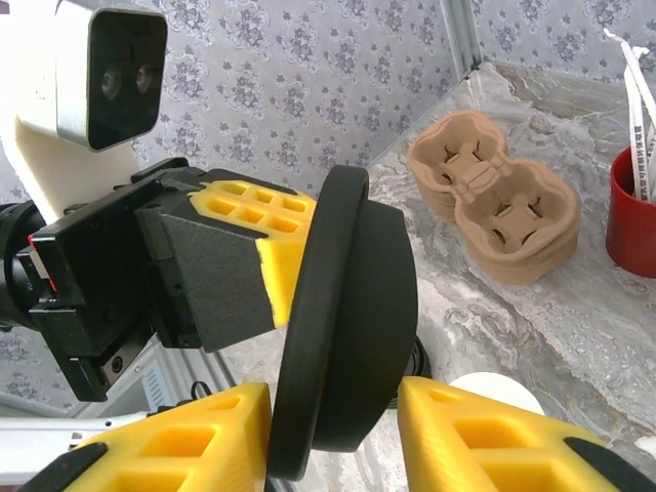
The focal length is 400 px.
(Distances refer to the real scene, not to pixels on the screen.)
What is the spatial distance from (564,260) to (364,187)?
1.351ft

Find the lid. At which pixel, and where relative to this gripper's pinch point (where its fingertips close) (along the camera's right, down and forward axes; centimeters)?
[359, 328], offset (0.5, -1.7, -0.5)

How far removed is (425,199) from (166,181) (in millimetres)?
426

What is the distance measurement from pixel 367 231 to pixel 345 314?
0.022 meters

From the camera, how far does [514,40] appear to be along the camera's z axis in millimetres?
699

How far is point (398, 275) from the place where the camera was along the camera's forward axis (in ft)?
0.311

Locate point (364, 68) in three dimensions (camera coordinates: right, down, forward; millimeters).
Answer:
(61, -312, 698)

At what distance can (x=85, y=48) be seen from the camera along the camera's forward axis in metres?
0.113

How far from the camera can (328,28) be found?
0.627m

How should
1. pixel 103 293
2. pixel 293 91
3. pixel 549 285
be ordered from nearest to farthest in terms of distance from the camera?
1. pixel 103 293
2. pixel 549 285
3. pixel 293 91

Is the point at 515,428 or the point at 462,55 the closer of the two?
the point at 515,428

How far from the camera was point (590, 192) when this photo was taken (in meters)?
0.510

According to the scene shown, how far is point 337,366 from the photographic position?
8.7cm

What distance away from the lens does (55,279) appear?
0.120 meters

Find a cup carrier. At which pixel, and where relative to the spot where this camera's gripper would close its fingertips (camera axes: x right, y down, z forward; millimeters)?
[497,210], offset (192, -77, 365)

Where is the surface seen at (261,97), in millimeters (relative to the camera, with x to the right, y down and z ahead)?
(-105, -231, 621)

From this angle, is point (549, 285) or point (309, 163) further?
point (309, 163)

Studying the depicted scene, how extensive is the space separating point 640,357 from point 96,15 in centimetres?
49.3

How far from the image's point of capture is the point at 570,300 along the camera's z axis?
446mm
